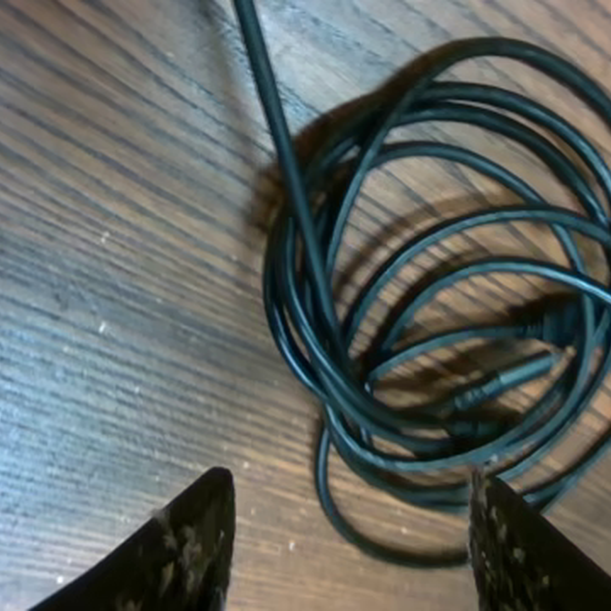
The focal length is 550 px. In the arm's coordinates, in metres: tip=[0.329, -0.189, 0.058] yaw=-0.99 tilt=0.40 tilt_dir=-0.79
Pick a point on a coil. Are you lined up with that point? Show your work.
Coil: pixel (289, 314)
Where the gripper would land: (268, 347)
Gap right in the image: about 0.005 m
Gap up in the image: about 0.010 m
Image right, in the arm's axes = (cos(yaw), sin(yaw)) = (cos(-0.99), sin(-0.99)) = (0.549, -0.836)
Image up, in the arm's axes = (-sin(yaw), cos(yaw)) = (0.836, 0.549)
Move = gap right * image right + gap up * image up = 0.005 * (0.549, -0.836) + 0.010 * (0.836, 0.549) = (0.011, 0.001) m
Goal = tip + move = (0.329, -0.189) + (0.011, 0.001) = (0.340, -0.188) m
Distance to move = sqrt(0.011^2 + 0.001^2) = 0.011 m
Lined up (within 0.02 m)? 0.011 < 0.02, so yes
